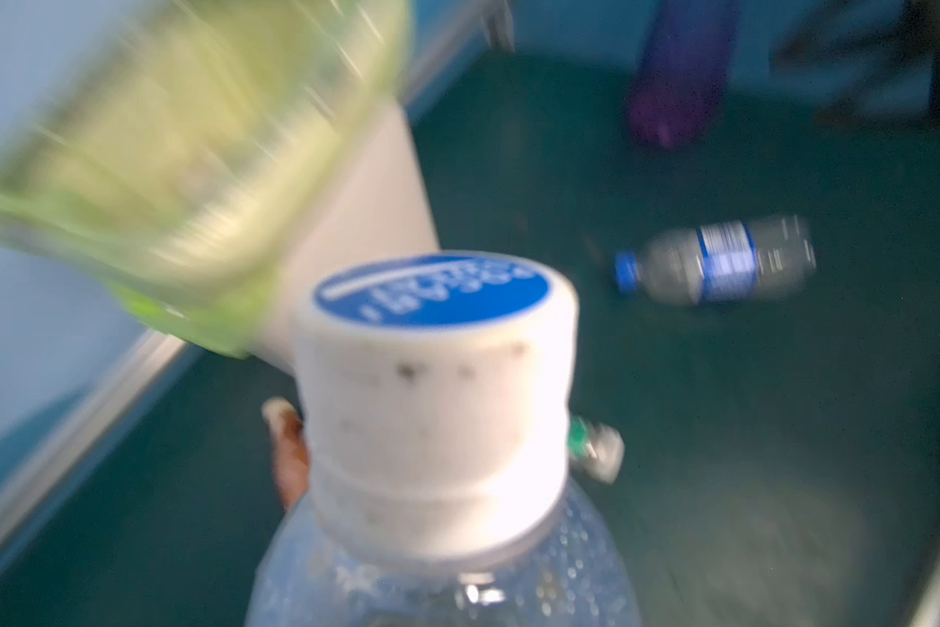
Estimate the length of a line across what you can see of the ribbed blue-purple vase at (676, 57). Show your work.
Physical size ≈ 9.9 cm
Edges: (645, 48), (728, 72)
Size in the image = sqrt((728 - 645)^2 + (72 - 48)^2) = 86 px
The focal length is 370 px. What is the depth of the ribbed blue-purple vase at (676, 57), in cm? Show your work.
Distance from the camera = focal length * physical size / size in the image = 370 * 9.9 / 86 = 42.6 cm
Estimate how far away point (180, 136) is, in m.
0.326
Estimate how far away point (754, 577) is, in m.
0.284
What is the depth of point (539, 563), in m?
0.098
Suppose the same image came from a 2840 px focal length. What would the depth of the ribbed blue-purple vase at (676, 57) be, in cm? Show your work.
Distance from the camera = focal length * physical size / size in the image = 2840 * 9.9 / 86 = 326.9 cm
